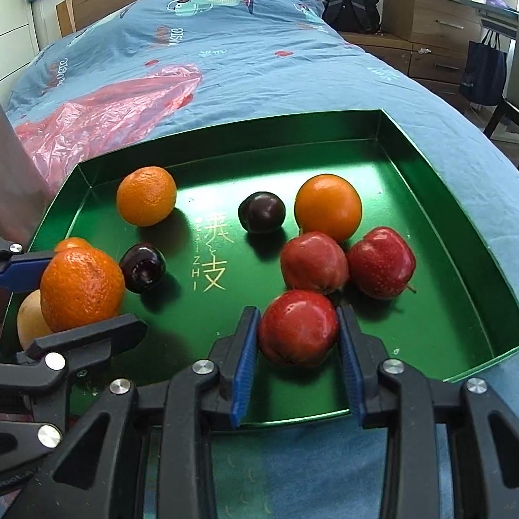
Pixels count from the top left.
need width of the red fruit at x=299, y=326
A: 5.5 cm
B: 3.0 cm
-> B
Find the distance between the orange at x=327, y=202 and the camera.
A: 14.5 cm
B: 26.4 cm
C: 48.0 cm
-> A
How far is the orange at x=327, y=202 away from the red fruit at x=299, y=326?
A: 7.0 cm
B: 4.4 cm
-> A
